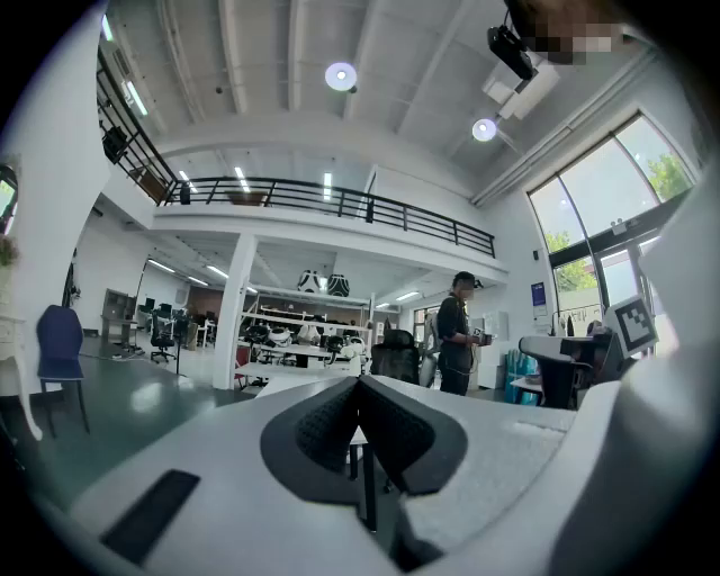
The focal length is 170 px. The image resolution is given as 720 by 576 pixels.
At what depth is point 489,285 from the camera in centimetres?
346.8

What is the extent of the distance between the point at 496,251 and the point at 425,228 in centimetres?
206.7

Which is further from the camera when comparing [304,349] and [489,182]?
[489,182]

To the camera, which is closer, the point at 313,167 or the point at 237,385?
the point at 237,385

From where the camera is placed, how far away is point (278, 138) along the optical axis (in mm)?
2887

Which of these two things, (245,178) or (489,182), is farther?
(489,182)

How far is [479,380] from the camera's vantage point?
9.391 feet

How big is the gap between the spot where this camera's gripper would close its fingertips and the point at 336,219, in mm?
2637

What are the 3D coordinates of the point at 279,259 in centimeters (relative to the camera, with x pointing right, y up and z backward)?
(-185.0, 70.0, -378.3)

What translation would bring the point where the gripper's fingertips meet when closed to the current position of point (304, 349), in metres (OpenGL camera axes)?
(-0.799, -0.849, -2.269)

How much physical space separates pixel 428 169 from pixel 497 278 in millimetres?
3053

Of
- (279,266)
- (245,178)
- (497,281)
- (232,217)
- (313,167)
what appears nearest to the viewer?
(232,217)

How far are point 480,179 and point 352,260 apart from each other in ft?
14.494

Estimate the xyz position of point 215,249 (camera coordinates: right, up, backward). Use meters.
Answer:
(-3.401, 0.950, -3.306)

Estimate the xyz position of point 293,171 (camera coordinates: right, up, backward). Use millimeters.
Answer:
(-2217, 4041, -4944)

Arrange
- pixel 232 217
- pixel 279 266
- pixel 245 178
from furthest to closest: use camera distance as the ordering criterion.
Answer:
1. pixel 279 266
2. pixel 245 178
3. pixel 232 217

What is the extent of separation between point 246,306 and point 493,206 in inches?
362.89

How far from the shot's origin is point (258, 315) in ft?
7.120

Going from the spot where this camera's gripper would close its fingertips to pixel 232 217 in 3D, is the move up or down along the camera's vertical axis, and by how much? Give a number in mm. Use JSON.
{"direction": "up", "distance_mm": 1199}

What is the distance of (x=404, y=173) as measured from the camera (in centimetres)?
351.2

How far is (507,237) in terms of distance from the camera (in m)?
3.123

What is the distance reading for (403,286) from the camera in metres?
4.264

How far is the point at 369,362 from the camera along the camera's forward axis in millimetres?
2292

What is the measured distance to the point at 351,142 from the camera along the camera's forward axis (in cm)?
319.3

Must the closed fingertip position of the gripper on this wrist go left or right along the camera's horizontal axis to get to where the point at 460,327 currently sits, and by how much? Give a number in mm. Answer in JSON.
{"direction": "right", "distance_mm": 867}

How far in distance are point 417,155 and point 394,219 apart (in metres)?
2.193

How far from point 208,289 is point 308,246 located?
6.518 meters
